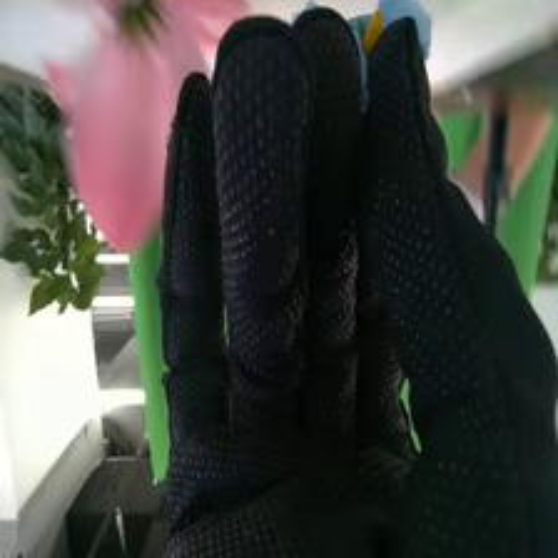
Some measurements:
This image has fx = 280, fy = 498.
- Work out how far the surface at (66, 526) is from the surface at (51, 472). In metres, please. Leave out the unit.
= 0.293
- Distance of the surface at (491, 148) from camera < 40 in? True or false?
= true
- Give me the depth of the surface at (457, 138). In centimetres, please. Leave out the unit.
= 66.7
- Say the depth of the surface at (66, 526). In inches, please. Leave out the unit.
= 87.5
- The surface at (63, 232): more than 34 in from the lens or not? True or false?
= true
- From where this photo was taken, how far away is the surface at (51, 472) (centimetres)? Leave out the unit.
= 214.3
